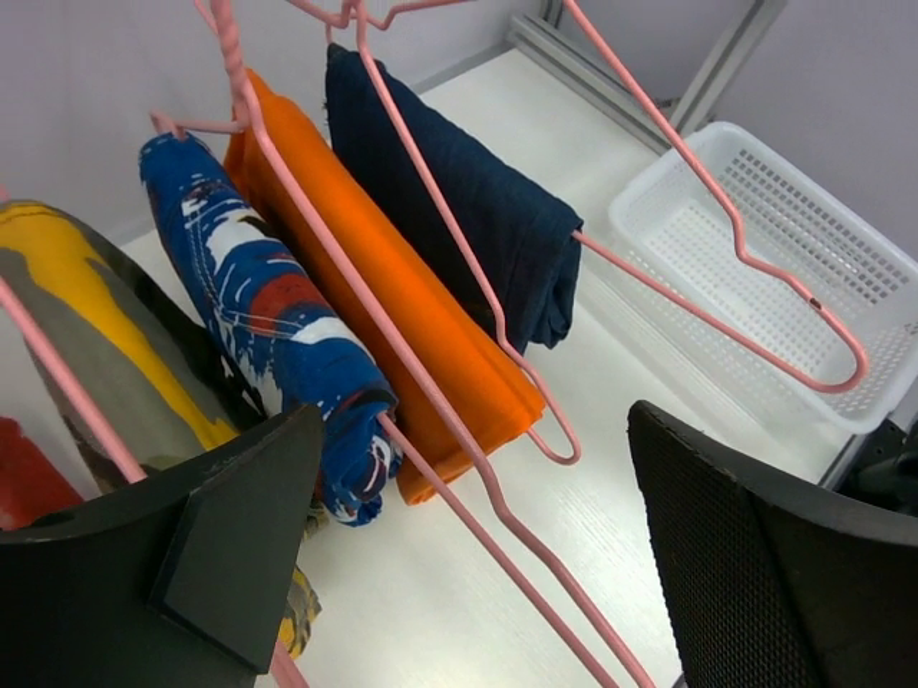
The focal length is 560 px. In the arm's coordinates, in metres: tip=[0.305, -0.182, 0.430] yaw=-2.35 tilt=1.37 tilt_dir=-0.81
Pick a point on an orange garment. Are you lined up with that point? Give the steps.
Orange garment: pixel (485, 387)
Where the gripper would land if it went straight down: (407, 580)
Gap right in the image ≈ 0.026 m
Gap up in the image ≈ 0.066 m
Image right, in the arm's axes = (cos(yaw), sin(yaw)) = (cos(-2.35), sin(-2.35)) = (-0.703, -0.711)
Image up, in the arm's axes = (-sin(yaw), cos(yaw)) = (0.711, -0.703)
Move = gap right * image right + gap up * image up = 0.026 * (-0.703, -0.711) + 0.066 * (0.711, -0.703) = (0.029, -0.065) m
New position = tip + move = (0.305, -0.182) + (0.029, -0.065) = (0.334, -0.247) m
Length of the move = sqrt(0.029^2 + (-0.065)^2) = 0.071 m
Lined up (within 0.02 m)? 0.071 >= 0.02, so no
